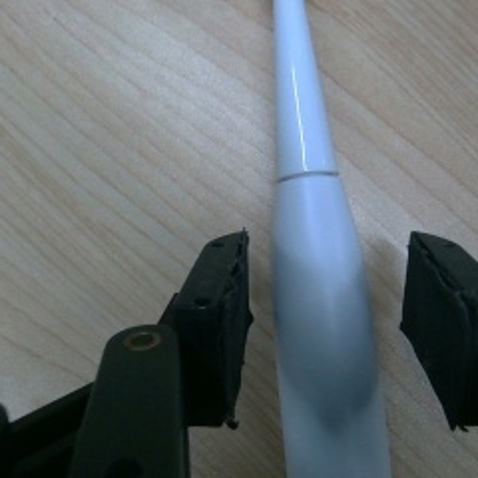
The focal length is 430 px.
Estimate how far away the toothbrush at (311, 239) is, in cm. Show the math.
Physical size ≈ 1.7 cm
Edge pixels: (274, 243), (355, 236)
Size in the image = √((355 - 274)² + (243 - 236)²) = 81 px
Depth = focal length · physical size / size in the image = 430 · 1.7 / 81 = 9.0 cm
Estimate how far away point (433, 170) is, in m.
0.121
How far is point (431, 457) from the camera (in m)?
0.117
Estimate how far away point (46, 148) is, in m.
0.119
